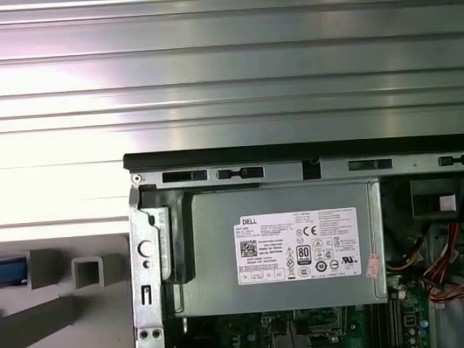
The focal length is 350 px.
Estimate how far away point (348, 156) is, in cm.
20.7
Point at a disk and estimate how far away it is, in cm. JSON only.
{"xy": [3, 270], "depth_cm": 29.8}
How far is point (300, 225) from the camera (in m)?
0.216
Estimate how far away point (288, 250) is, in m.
0.215
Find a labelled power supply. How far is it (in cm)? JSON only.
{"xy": [282, 249], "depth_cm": 21.5}
